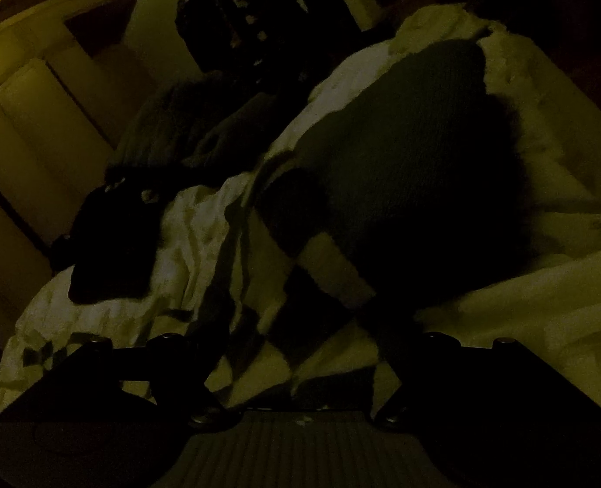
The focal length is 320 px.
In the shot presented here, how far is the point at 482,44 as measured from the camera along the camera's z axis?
493mm

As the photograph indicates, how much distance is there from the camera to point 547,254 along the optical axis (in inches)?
7.40

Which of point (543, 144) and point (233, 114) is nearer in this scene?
point (543, 144)

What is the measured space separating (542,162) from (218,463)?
11.88 inches

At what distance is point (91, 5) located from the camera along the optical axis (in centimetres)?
166.0

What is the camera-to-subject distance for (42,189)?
1.35 metres

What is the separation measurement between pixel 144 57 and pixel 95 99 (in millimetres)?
1107

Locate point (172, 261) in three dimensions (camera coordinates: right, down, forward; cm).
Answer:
(-22.3, 3.1, 54.4)

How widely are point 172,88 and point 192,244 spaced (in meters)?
0.50

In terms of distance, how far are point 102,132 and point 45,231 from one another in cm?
73.9

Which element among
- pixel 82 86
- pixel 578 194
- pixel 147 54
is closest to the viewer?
pixel 578 194

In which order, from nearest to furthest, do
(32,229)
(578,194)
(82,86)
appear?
(578,194) → (32,229) → (82,86)

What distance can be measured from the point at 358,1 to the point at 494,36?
1.23m

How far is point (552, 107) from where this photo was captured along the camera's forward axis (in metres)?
0.38

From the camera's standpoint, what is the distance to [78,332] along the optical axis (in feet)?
1.44

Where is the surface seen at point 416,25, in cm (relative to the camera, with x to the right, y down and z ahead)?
(28.4, -53.7, 64.0)

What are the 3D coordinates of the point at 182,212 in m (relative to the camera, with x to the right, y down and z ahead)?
(-0.230, -0.061, 0.615)

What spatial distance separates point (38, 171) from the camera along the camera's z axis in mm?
1337

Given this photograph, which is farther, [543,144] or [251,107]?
[251,107]

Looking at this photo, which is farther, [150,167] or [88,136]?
[88,136]

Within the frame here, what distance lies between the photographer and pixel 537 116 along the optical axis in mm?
255

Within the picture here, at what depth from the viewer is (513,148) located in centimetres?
24.4

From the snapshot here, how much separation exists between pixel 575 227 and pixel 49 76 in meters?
2.38
